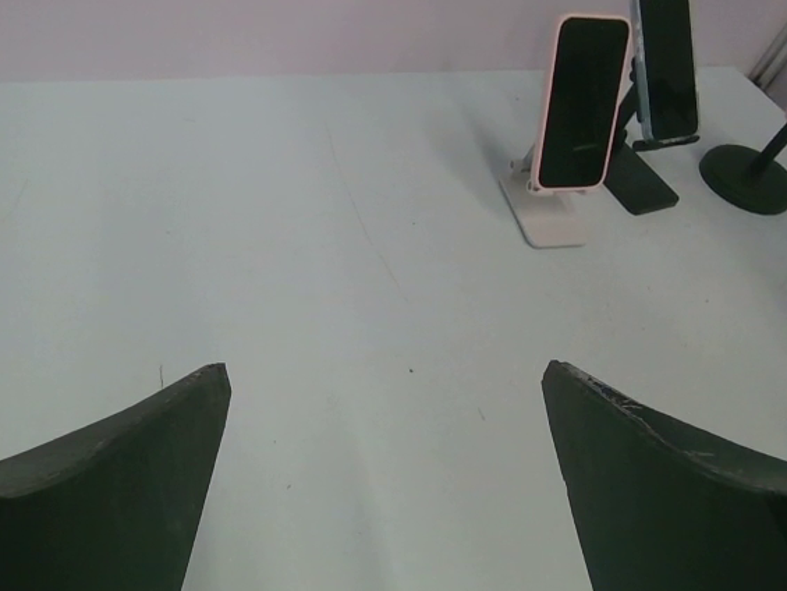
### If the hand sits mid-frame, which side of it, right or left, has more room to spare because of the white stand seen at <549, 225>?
Left

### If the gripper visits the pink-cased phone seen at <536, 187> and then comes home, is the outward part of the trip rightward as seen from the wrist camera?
Yes

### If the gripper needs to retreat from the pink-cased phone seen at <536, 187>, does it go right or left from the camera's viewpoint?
Left

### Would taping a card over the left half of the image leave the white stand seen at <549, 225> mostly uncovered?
Yes

